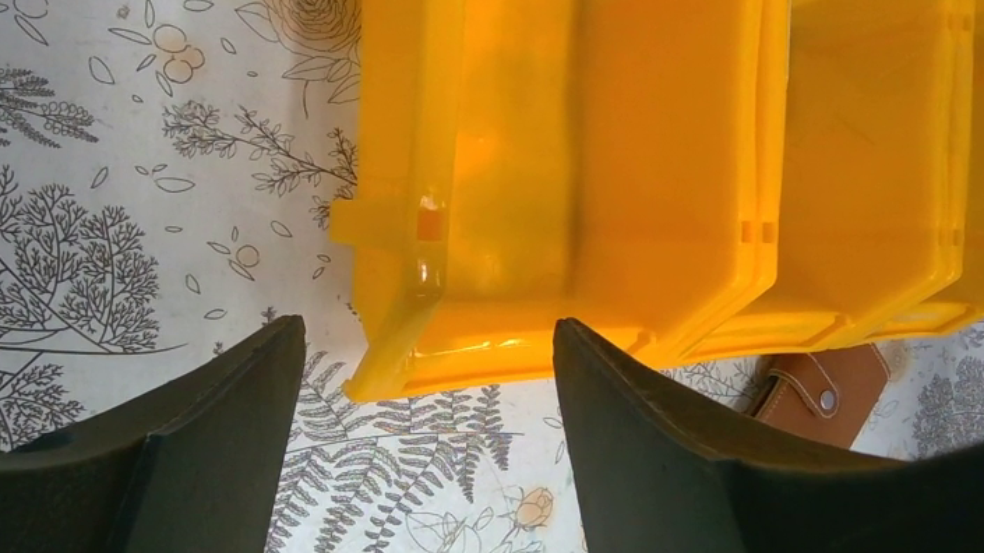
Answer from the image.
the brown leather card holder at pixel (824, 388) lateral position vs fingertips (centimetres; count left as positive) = -20.2
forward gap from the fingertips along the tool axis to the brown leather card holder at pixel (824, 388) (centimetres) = 6.3
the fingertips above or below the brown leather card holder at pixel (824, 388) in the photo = above
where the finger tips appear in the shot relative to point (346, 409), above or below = above
